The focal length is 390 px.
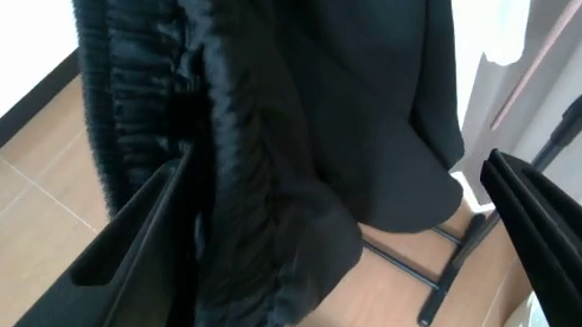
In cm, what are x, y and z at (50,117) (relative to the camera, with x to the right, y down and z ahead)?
(-102.9, -19.5, 172.9)

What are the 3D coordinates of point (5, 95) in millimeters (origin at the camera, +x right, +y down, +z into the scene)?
(-1149, -273, 1638)

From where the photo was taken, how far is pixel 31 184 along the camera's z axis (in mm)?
1570

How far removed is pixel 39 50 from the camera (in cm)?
164.8

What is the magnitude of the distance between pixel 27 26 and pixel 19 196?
0.653 metres

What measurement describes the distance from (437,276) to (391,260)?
0.149 metres

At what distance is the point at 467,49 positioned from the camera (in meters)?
0.637

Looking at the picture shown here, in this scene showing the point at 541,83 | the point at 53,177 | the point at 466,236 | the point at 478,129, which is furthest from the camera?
the point at 53,177

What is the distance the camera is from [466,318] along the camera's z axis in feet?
3.591

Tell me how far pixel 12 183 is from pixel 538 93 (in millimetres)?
1814

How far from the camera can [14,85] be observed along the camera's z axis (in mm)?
1649

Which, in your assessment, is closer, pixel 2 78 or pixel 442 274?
pixel 442 274

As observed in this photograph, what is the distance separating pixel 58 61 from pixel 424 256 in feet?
5.531

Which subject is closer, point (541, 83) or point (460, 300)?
point (541, 83)

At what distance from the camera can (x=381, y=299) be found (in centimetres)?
115.7

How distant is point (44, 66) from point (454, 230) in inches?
68.90

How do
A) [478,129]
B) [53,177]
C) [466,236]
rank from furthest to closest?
[53,177] → [466,236] → [478,129]

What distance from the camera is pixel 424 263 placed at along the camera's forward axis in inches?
46.60

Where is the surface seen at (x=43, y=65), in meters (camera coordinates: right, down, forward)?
(-1.029, -0.407, 1.690)

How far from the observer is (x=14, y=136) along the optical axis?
1.699 metres

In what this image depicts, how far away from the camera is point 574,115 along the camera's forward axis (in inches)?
18.04

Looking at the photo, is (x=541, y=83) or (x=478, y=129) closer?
(x=541, y=83)

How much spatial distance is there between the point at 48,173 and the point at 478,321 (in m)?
1.654
